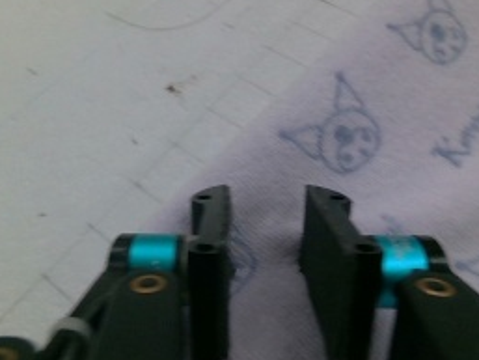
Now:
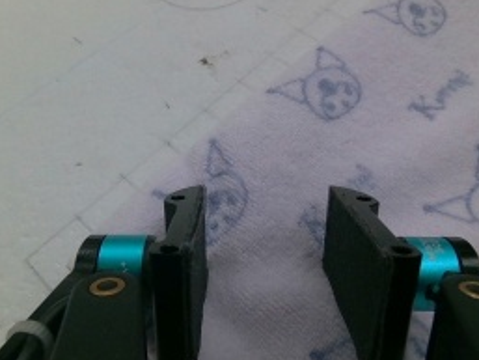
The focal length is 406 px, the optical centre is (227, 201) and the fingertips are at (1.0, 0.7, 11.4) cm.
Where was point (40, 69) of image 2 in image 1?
out of view
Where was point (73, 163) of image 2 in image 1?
[36, 213]
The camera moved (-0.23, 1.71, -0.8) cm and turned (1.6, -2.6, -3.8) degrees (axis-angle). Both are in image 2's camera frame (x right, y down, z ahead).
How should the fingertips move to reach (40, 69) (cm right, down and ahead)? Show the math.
Match in image 1: out of view, so can't triangulate
Depth ≈ 16.4 cm
Right of the camera = (x − centre x) × depth / focal length = (40 − 227) × 16.4 / 406 = -7.6 cm
Down from the camera = (y − centre y) × depth / focal length = (69 − 201) × 16.4 / 406 = -5.3 cm
From the fingertips = (right, down, depth) − fingertips = (-7.6, -5.3, 16.4) − (1.0, 0.7, 11.4) = (-8.6, -6.0, 5.0) cm
Between the fingers? no
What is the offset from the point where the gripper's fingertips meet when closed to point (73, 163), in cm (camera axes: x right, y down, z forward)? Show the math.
Match in image 1: (36, 213)
Lens distortion: small
With the camera's turn undone = (36, 213) rotated by (-1.6, 2.6, 3.8) degrees = (57, 212)
Parallax in y = 212 − 163 = 49 px
Pixels from centre = 212 − 201 = 11 px
Depth = (focal length × move down − pixels from centre × move ahead) / parallax = (406 × 1.71 − 11 × (-0.8)) / 49 = (694.26 − (-8.8)) / 49 = 703.06 / 49 = 14.3 cm
Right of the camera = (x − centre x) × depth / focal length = (73 − 227) × 14.3 / 406 = -5.4 cm
Down from the camera = (y − centre y) × depth / focal length = (163 − 201) × 14.3 / 406 = -1.3 cm
From the fingertips = (right, down, depth) − fingertips = (-5.4, -1.3, 14.3) − (1.0, 0.7, 11.4) = (-6.4, -2.0, 2.9) cm
Between the fingers? no
